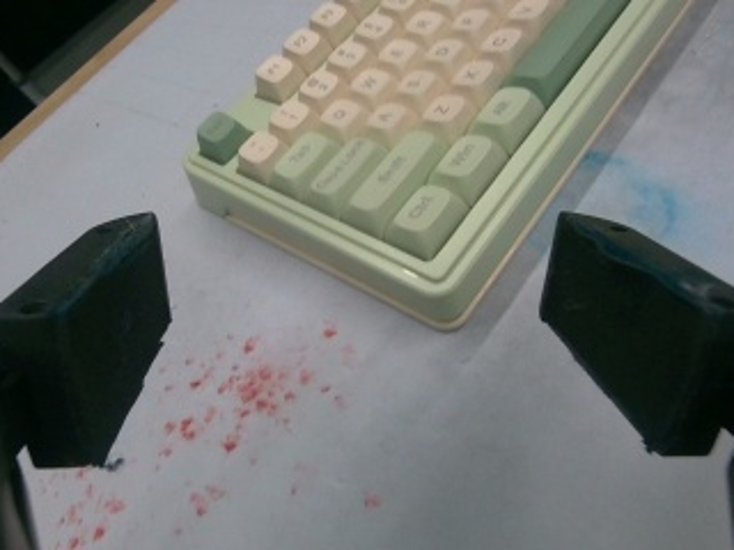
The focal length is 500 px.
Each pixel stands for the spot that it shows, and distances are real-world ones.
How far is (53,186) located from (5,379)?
292mm

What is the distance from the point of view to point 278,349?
0.584ft

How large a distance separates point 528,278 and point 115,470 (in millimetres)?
157

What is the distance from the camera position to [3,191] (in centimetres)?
32.5

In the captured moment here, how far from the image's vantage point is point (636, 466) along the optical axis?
125mm

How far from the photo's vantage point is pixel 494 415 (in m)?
0.142

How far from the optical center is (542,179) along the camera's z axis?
16.4 cm

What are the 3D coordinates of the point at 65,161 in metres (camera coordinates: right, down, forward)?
(-0.203, -0.077, 0.320)

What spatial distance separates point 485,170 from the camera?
0.525 feet

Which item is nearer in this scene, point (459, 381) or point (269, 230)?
point (459, 381)

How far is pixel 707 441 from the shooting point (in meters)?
0.077

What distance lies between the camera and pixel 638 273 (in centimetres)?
8.1

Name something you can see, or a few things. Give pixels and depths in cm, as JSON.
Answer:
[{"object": "keyboard", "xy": [418, 124], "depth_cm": 17.9}]

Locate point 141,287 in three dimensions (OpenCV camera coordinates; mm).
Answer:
(-41, 2, 88)

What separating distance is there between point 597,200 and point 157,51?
0.341m

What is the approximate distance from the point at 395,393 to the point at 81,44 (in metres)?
1.725

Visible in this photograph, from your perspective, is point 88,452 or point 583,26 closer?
point 88,452

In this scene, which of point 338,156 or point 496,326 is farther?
point 338,156
